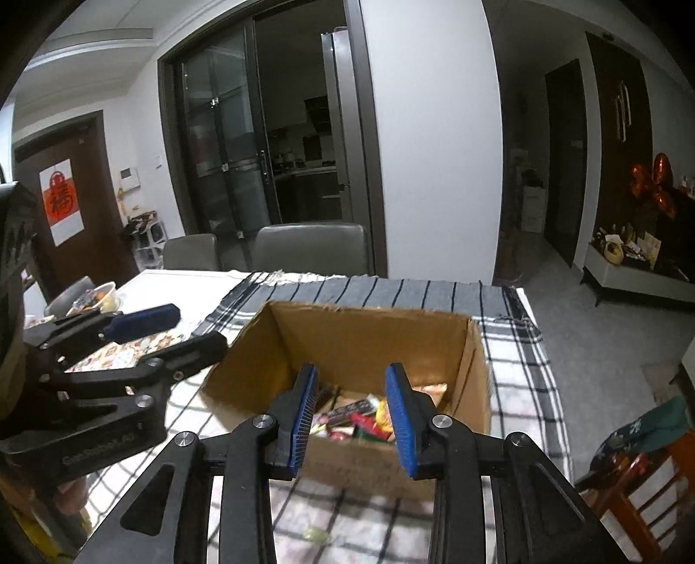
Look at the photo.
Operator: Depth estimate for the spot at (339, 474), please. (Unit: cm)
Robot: 20.5 cm
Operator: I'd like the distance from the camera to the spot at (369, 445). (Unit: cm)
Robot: 15.1 cm
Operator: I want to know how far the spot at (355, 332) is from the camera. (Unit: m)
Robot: 0.295 m
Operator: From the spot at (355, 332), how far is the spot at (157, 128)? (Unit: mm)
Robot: 2264 mm
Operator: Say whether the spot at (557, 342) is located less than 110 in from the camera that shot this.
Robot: yes
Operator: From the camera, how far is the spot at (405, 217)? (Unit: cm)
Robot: 130.1 cm
